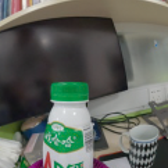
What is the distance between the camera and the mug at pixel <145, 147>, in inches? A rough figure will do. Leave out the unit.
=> 10
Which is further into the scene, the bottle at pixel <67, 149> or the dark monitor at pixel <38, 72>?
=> dark monitor
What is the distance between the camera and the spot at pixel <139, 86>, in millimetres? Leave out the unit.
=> 600
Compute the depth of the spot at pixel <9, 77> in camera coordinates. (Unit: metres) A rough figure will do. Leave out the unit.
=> 0.38
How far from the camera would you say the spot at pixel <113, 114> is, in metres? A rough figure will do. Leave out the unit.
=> 0.60
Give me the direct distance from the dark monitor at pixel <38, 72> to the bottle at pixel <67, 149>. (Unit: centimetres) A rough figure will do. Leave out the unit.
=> 38
